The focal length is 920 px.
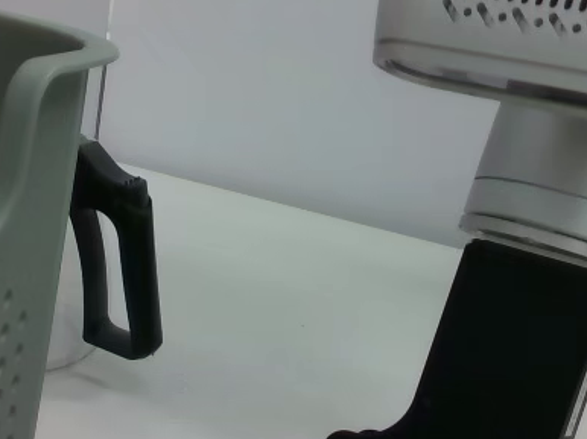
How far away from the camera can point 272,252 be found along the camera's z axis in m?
0.722

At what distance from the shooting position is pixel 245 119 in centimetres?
85.8

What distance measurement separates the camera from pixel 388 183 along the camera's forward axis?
0.848 metres

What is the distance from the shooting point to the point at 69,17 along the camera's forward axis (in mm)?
785

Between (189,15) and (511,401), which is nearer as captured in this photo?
(511,401)

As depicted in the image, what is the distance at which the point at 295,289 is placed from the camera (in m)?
0.657

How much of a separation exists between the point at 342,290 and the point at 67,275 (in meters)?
0.197

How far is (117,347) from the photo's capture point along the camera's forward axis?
463 millimetres

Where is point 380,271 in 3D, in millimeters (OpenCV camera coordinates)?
(68, 40, 725)

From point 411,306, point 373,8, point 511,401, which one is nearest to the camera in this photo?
point 511,401

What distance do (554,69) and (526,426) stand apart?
0.097 meters

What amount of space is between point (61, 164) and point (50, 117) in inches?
0.86

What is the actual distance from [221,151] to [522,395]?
25.10 inches

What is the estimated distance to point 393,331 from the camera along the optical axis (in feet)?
2.015

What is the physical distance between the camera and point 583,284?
0.251 metres

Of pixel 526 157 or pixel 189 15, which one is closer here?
pixel 526 157

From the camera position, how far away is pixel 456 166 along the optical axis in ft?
2.729

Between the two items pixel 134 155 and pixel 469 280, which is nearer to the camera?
pixel 469 280

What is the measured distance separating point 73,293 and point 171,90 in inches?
13.33

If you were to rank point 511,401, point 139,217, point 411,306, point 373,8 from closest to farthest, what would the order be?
1. point 511,401
2. point 139,217
3. point 411,306
4. point 373,8

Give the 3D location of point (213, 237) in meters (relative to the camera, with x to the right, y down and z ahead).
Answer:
(-0.063, 0.014, 0.729)

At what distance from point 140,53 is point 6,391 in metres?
0.638

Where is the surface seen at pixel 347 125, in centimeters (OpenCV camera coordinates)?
(4.8, -8.5, 84.1)
